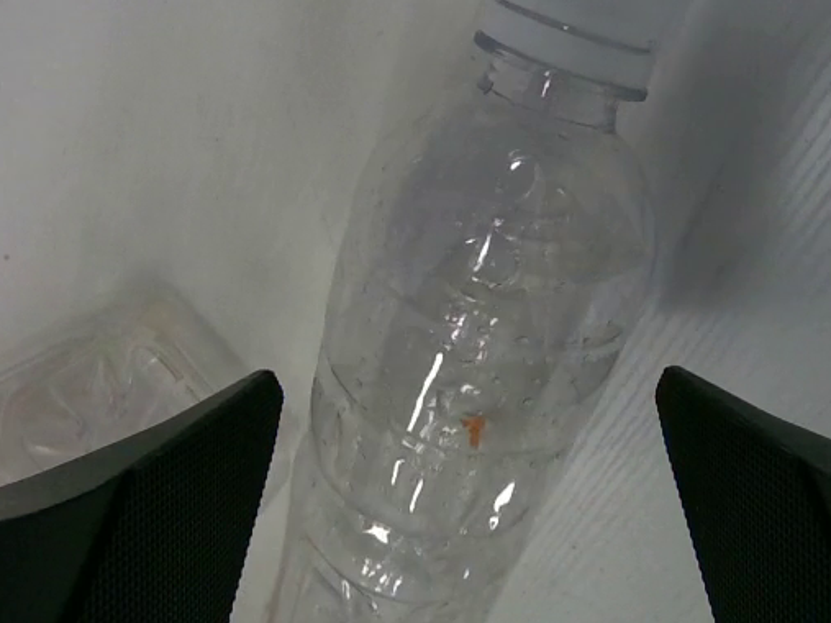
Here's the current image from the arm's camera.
1. Identify whether the cream-label bottle at (53, 402) is left or right of the gripper in the image.
1) right
2) left
2
2. Measured only along the gripper's pointing direction, how far away from the fingertips is the cream-label bottle at (53, 402)?
1) 16 mm
2) 62 mm
3) 39 mm
4) 25 mm
3
